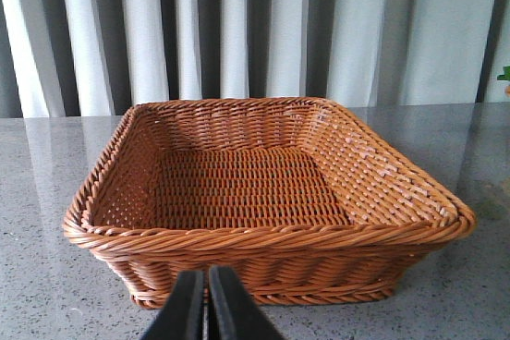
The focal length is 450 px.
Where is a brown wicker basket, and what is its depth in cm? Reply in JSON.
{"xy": [279, 189], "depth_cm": 44.5}
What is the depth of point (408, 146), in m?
0.587
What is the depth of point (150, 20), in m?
0.703
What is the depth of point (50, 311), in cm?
29.7
